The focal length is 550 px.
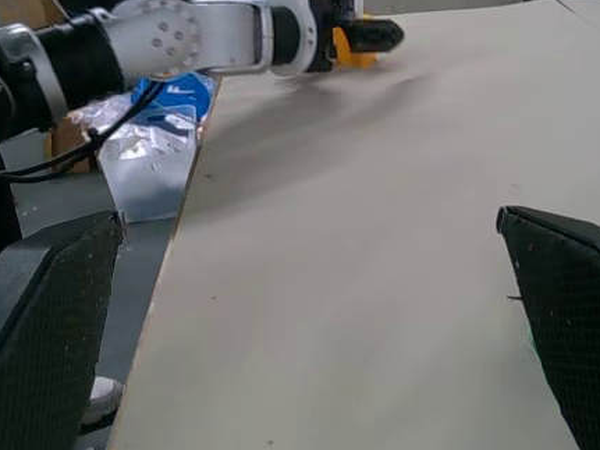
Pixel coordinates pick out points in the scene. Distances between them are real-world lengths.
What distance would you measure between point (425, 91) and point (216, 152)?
0.602ft

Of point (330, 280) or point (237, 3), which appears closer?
point (330, 280)

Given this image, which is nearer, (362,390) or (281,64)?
(362,390)

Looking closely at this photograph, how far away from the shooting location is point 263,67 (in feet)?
1.382

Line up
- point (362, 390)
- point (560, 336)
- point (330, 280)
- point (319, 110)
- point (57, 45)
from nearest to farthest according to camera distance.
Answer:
point (560, 336), point (362, 390), point (330, 280), point (57, 45), point (319, 110)

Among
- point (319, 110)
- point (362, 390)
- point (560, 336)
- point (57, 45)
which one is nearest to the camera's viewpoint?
point (560, 336)

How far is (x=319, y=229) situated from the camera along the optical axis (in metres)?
0.297

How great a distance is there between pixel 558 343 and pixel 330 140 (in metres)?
0.309

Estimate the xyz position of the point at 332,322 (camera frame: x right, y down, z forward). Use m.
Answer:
(0.014, 0.041, 0.240)

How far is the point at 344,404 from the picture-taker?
0.205 m

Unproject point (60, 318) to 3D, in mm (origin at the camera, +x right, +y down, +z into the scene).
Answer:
(-32, 12, 74)

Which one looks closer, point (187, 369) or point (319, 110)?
point (187, 369)

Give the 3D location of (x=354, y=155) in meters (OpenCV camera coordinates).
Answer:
(0.036, -0.047, 0.364)

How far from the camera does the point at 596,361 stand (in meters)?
0.075

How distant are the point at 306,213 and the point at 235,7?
0.179 meters

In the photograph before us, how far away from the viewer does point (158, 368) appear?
8.86 inches

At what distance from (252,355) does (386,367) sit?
5.4 centimetres

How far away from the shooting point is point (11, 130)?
0.331 metres

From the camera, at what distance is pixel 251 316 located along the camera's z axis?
0.809ft

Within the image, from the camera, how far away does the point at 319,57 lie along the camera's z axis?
1.523ft

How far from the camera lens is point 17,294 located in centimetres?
6.7

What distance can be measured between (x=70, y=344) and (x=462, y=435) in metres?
0.154

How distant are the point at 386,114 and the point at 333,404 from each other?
0.262 metres
